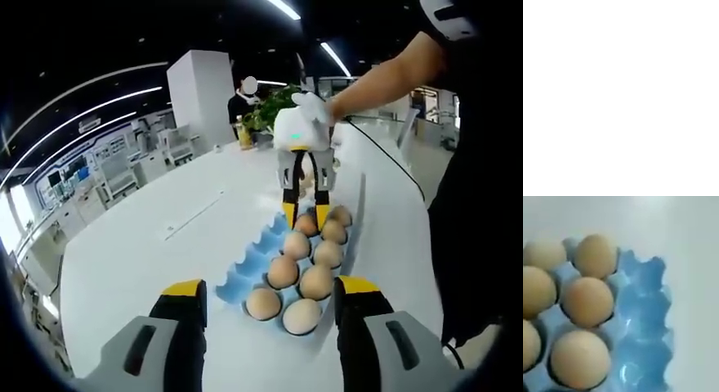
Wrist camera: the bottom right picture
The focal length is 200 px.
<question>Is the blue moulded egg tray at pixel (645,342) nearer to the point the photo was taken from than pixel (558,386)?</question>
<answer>no</answer>
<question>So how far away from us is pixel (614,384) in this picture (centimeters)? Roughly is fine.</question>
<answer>~12 centimeters</answer>
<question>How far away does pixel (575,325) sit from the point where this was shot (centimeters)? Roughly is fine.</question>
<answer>~14 centimeters</answer>
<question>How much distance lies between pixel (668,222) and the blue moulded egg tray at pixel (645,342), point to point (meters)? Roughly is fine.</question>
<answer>~0.23 meters</answer>
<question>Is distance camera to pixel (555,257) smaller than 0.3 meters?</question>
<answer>yes</answer>
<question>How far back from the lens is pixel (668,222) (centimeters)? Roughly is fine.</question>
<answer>~32 centimeters</answer>
